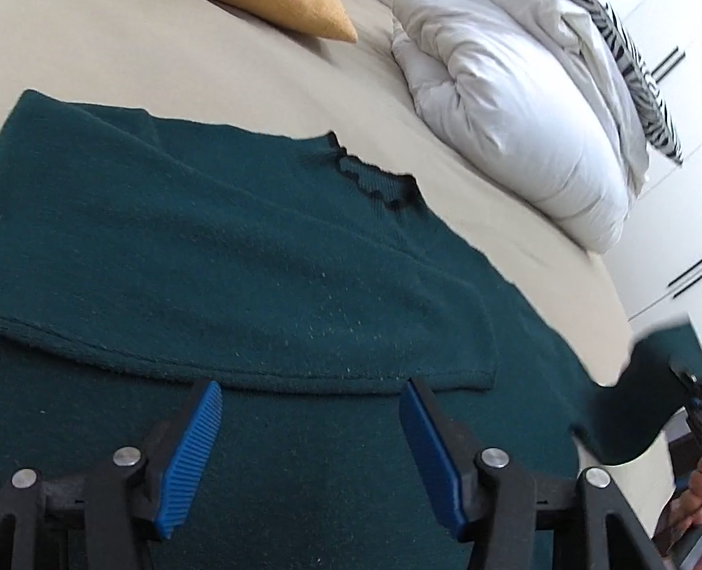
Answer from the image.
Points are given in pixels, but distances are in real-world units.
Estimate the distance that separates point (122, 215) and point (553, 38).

Roughly 26.4 in.

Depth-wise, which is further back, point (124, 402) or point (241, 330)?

Probably point (241, 330).

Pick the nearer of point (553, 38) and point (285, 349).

Point (285, 349) is in front.

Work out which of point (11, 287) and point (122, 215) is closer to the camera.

Looks like point (11, 287).

